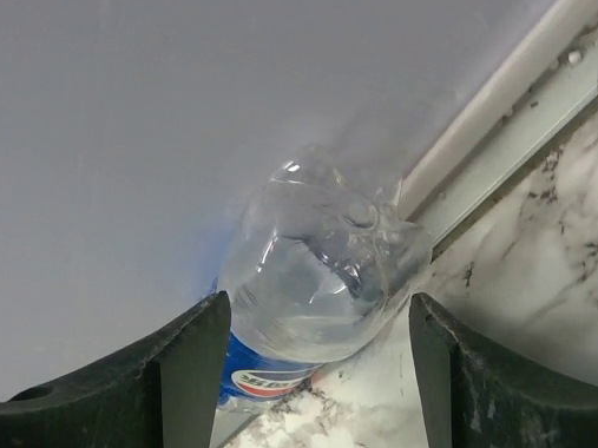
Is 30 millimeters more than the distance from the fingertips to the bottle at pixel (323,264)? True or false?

true

